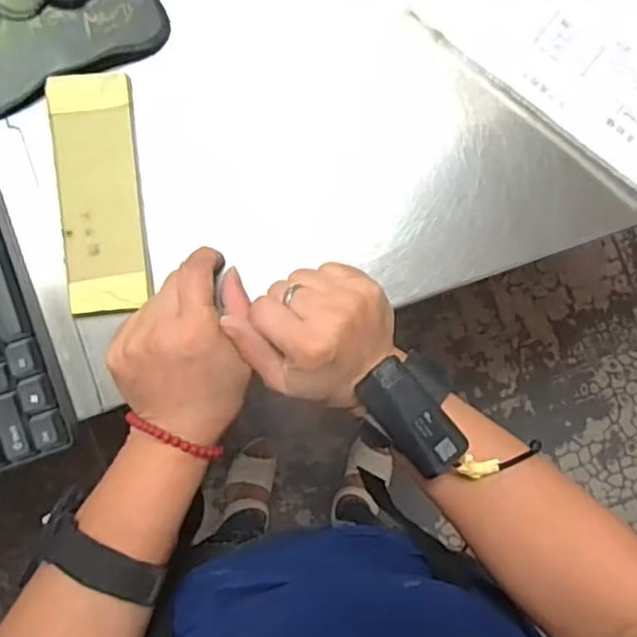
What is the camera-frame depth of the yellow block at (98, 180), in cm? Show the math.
Edges: (86, 74), (112, 314)
Physical size parallel to the image plane ~ 15.4 cm
Size in pixels = sqrt((112 - 86)**2 + (314 - 74)**2) = 241 px
Focal length ~ 620 px
Depth = focal length * physical size / size in pixels = 620 * 15.4 / 241 = 39.6 cm
